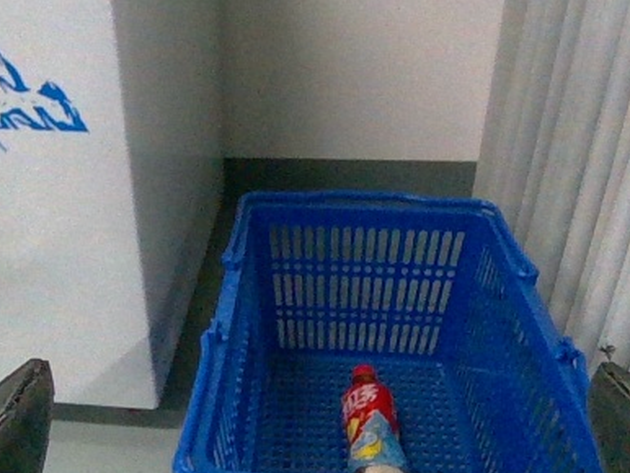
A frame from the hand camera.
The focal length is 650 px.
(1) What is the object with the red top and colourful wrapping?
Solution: A bottle
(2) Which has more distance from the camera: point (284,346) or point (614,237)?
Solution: Point (284,346)
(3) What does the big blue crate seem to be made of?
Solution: Plastic
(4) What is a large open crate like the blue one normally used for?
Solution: Storing or carrying things
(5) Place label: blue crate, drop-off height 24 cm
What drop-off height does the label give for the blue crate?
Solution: The label gives a drop-off height of 24 cm.
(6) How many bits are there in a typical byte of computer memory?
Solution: Eight
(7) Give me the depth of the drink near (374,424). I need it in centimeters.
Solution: 74.3 centimetres
